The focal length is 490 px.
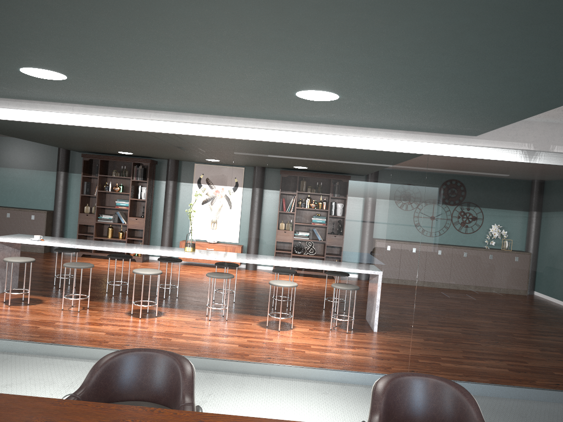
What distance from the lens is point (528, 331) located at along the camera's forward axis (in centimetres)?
388

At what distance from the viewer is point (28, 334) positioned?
4.46 m

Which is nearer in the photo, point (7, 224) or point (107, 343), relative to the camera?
point (107, 343)

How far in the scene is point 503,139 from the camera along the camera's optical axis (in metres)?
3.76

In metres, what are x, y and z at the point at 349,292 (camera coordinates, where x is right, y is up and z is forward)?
(0.54, -0.65, 3.91)

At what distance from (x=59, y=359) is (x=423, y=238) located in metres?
3.06

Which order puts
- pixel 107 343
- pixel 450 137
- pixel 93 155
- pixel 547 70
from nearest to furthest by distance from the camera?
pixel 547 70, pixel 450 137, pixel 107 343, pixel 93 155

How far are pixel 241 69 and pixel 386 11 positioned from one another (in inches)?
39.0

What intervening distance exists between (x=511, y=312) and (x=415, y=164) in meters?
1.41

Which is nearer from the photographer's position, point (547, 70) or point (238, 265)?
point (547, 70)

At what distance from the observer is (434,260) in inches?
153

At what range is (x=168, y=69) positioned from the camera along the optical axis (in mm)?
2476

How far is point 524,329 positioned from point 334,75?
2.80 meters

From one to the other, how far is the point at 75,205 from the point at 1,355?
640 cm

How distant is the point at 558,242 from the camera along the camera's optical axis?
3861mm

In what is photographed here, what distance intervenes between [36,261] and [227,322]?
5.87 metres

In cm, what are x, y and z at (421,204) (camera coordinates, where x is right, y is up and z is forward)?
(112, 5, 388)

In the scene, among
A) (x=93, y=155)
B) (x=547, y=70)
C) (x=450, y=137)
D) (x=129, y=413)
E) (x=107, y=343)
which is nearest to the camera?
(x=129, y=413)

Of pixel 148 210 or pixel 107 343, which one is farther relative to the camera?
pixel 148 210

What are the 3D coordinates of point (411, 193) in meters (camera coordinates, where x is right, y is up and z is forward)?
(1.04, 0.14, 3.88)

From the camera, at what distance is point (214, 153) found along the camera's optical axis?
289 inches

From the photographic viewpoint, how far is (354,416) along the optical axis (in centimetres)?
330

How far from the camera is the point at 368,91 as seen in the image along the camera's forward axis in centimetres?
259
